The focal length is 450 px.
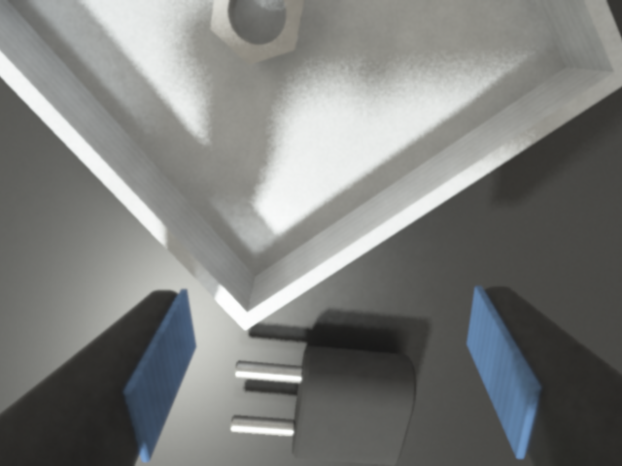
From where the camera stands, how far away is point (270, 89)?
0.098 meters

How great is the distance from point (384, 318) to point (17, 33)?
104 millimetres

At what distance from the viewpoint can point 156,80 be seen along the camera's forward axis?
97 mm

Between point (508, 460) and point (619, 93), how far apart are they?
0.117m

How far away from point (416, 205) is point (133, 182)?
57mm

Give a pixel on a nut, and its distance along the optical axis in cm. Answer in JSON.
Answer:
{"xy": [250, 50], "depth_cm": 8.7}

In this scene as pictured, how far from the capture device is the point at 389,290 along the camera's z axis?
0.398 feet

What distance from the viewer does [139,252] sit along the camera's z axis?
116mm

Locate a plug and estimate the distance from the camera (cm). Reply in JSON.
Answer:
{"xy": [340, 404], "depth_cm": 11.4}

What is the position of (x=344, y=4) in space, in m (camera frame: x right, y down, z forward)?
(0.007, -0.046, 0.092)

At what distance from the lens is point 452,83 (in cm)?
9.8

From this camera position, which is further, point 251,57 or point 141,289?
point 141,289

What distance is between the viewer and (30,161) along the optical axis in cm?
10.7

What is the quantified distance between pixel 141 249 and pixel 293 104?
5.3 cm

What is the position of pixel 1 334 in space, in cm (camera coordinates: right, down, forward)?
(-8.3, 2.7, 12.6)

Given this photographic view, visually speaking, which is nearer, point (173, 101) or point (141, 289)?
point (173, 101)

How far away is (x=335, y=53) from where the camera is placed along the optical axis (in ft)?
0.312

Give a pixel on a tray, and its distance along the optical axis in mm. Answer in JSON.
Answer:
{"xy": [297, 120], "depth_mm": 101}

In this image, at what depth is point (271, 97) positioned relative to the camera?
99mm
